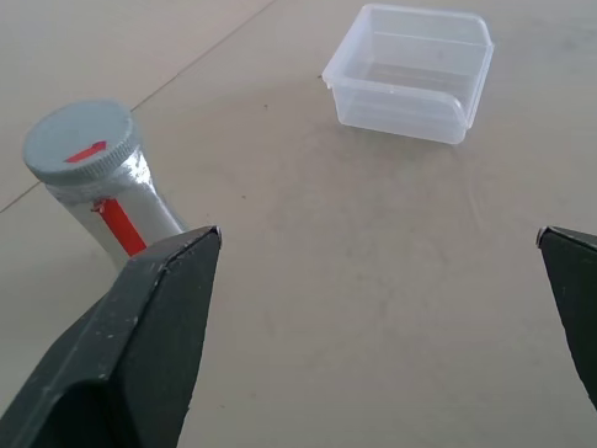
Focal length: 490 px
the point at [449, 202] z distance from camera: 30 centimeters
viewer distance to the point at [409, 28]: 37 centimeters
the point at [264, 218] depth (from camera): 32 centimeters
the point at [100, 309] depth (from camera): 7 centimeters
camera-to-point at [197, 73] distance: 43 centimeters
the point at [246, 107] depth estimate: 39 centimeters
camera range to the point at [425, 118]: 32 centimeters
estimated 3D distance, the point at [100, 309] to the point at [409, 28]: 36 centimeters
